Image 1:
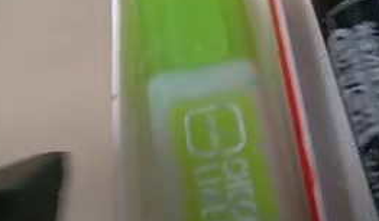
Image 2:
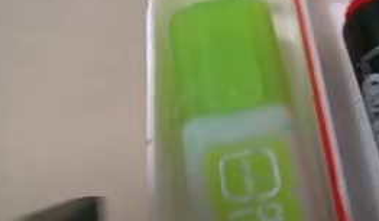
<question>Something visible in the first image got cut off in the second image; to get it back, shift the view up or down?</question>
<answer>down</answer>
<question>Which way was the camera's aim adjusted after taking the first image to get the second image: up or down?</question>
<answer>up</answer>
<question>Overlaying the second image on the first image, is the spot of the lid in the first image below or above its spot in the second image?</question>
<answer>above</answer>
